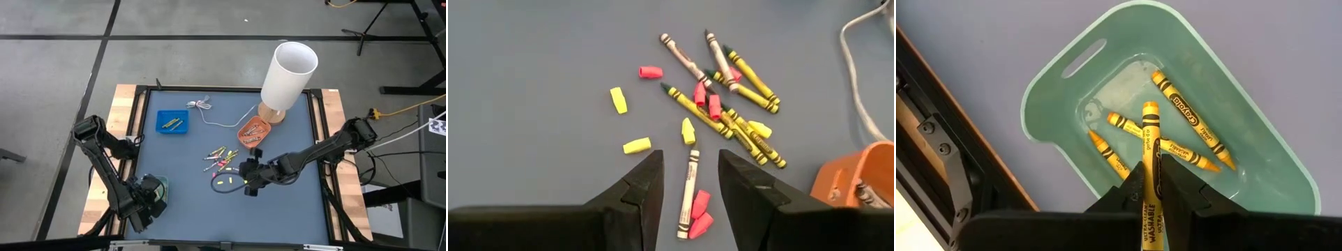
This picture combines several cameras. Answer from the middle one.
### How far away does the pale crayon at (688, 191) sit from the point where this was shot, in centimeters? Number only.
20.3

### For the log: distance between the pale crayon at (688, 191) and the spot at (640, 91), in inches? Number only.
4.3

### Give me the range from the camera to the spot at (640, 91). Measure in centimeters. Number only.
23.2

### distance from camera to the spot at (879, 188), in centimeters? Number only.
23.3

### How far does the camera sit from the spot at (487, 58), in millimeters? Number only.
219

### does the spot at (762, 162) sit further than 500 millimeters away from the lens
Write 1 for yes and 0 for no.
0

